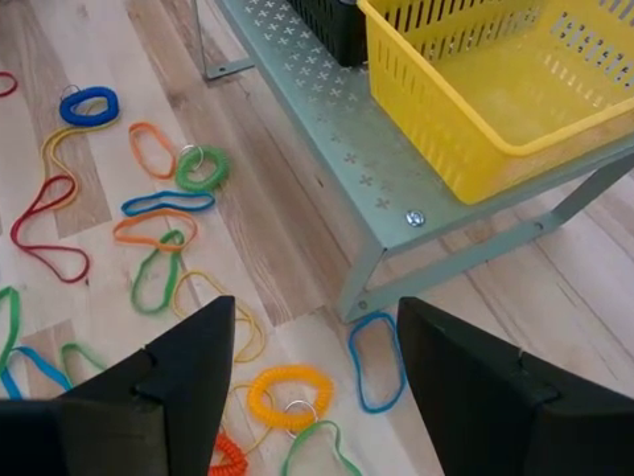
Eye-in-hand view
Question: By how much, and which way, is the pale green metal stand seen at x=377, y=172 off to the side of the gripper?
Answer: right: 4.1 cm

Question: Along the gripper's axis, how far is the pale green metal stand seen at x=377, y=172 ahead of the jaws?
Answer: 12.6 cm

